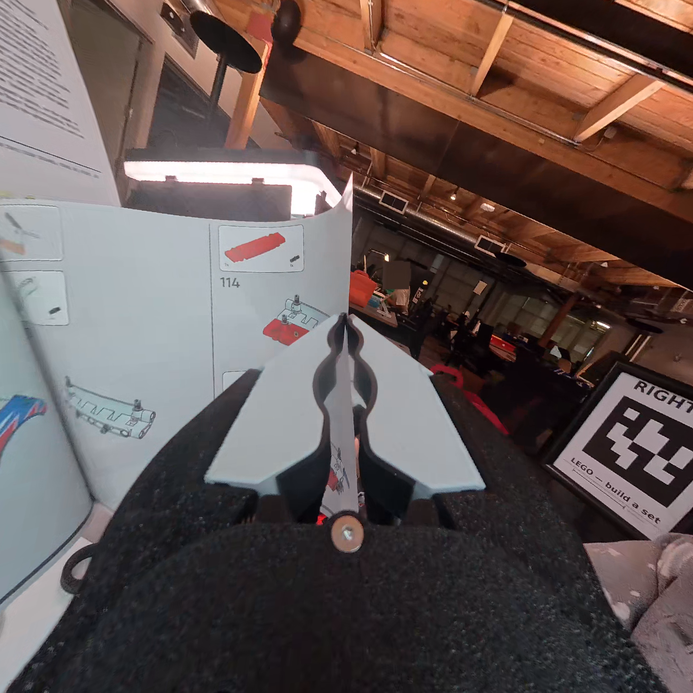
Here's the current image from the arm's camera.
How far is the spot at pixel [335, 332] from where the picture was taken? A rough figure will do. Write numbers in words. twelve centimetres
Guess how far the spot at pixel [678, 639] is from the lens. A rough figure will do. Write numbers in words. twenty-eight centimetres
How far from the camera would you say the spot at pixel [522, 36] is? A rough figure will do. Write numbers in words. two hundred sixty-one centimetres
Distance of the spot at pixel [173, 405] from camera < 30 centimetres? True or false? true
